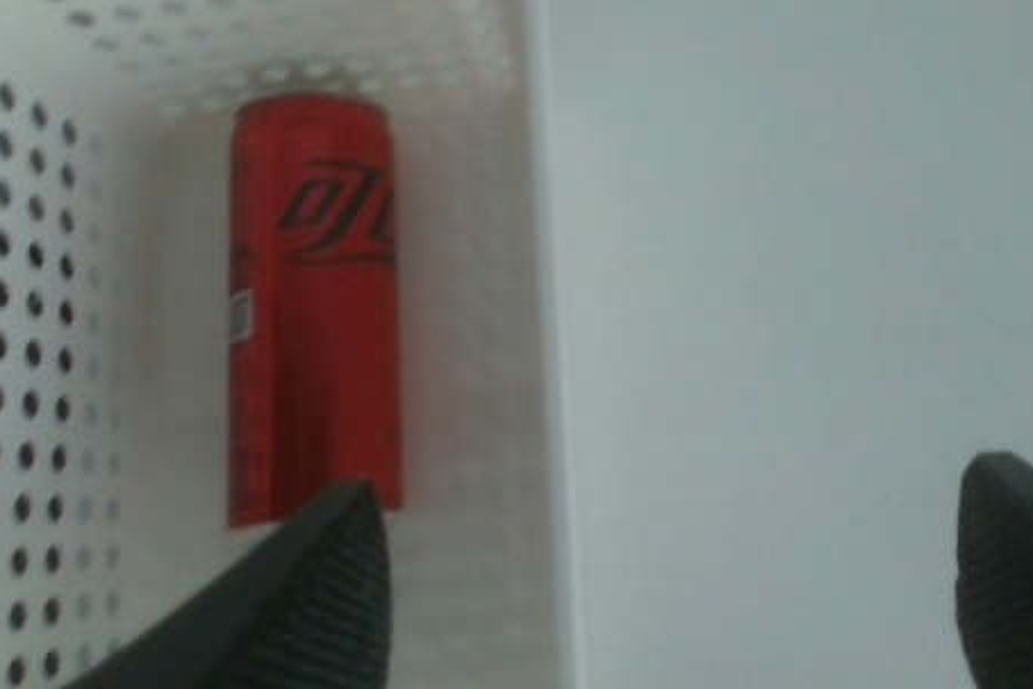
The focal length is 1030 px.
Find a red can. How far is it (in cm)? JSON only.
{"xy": [312, 203], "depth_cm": 33.3}
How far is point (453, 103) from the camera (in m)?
0.403
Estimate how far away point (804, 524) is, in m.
0.369
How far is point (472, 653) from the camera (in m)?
0.356
